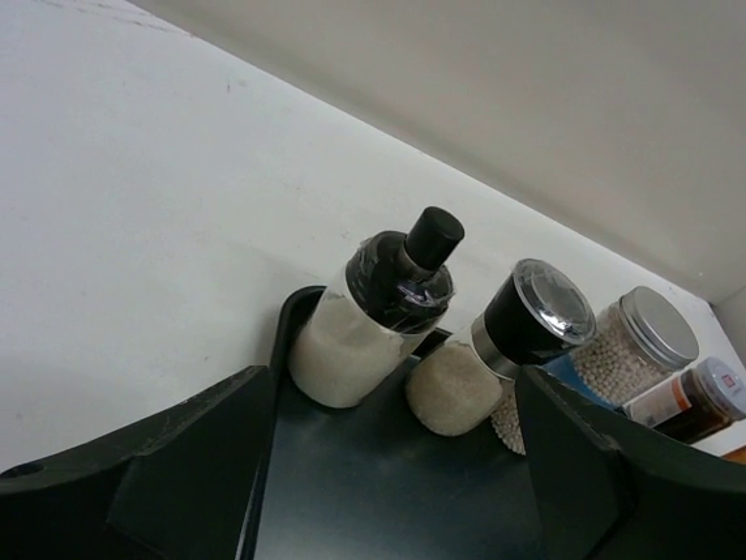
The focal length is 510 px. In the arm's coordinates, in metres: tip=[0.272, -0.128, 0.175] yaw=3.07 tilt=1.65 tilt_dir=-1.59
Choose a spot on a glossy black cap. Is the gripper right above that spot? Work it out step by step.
Glossy black cap: at (436, 234)
Spot straight below the gripper: (222, 552)
Error right in the picture ~ 0.032 m
Error up in the picture ~ 0.114 m
Picture right, in the arm's axes = (cos(yaw), sin(yaw)) = (cos(3.07), sin(3.07)) = (-0.997, 0.072)
Picture up, in the arm's axes = (-sin(yaw), cos(yaw)) = (-0.072, -0.997)
Move = error right * picture right + error up * picture up = 0.032 * (-0.997, 0.072) + 0.114 * (-0.072, -0.997) = (-0.040, -0.111) m
Goal = tip + move = (0.272, -0.128) + (-0.040, -0.111) = (0.232, -0.239) m
Distance to move = sqrt((-0.040)**2 + (-0.111)**2) = 0.118 m
Lined up (within 0.02 m)? 0.118 >= 0.02, so no
